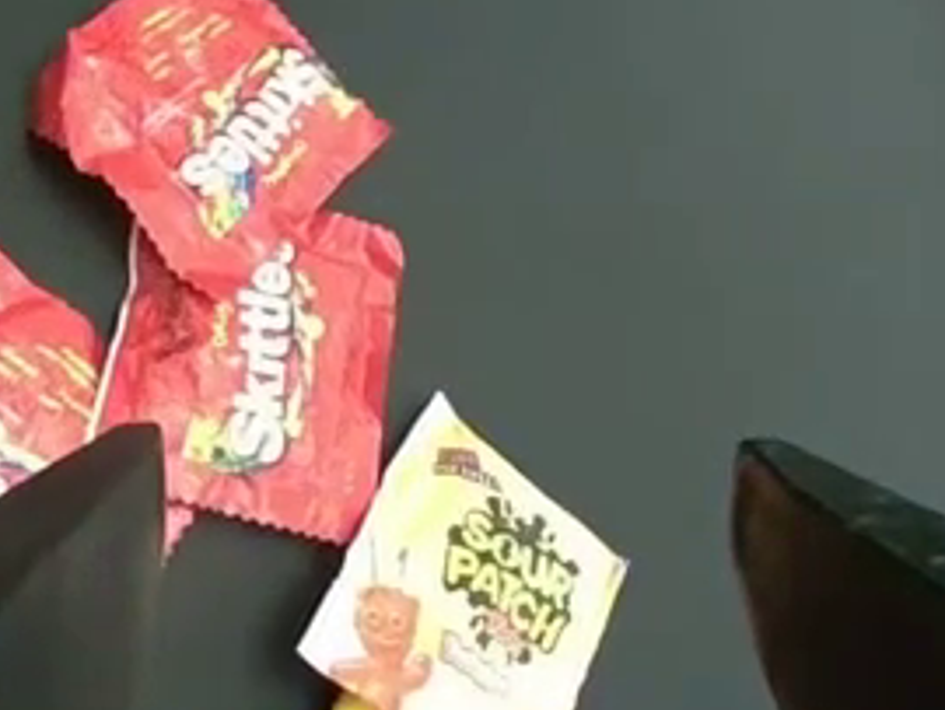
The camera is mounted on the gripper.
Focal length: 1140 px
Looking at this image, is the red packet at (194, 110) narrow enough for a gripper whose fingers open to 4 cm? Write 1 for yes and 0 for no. 0
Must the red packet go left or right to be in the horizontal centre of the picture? Right.
